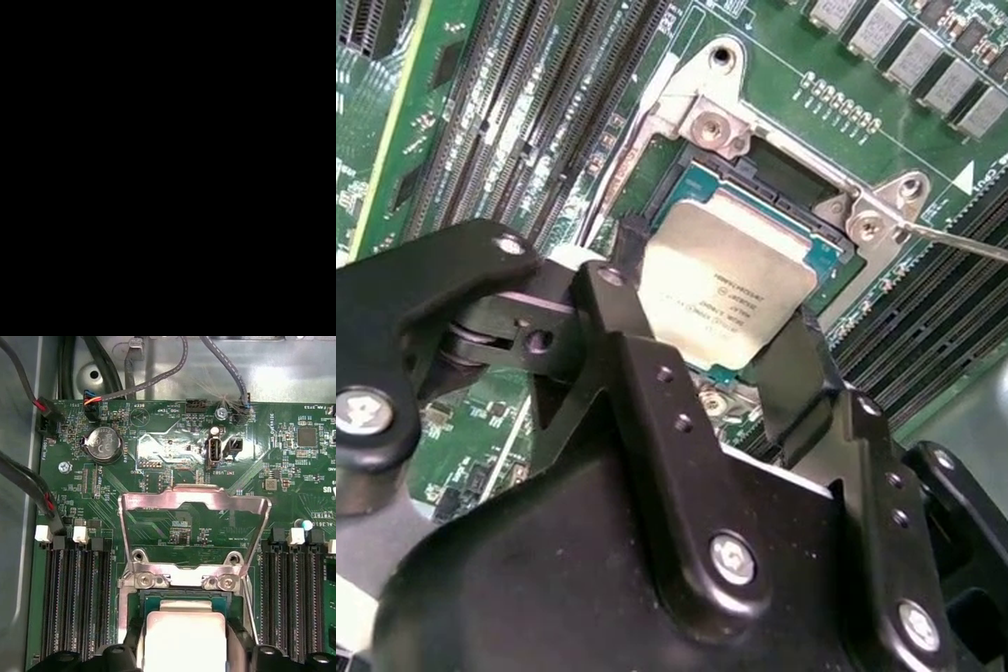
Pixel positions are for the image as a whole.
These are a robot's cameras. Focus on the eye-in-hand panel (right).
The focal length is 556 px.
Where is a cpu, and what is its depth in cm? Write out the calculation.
Pixel: (720, 288)
Edge pixels: (658, 224), (786, 320)
Span in pixels = √((786 - 658)² + (320 - 224)²) = 160 px
Real span ≈ 4.3 cm
Distance = focal length · real span / span in pixels = 556 · 4.3 / 160 = 14.9 cm
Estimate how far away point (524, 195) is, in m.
0.137
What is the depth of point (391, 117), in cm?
9.8
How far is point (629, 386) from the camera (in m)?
0.081
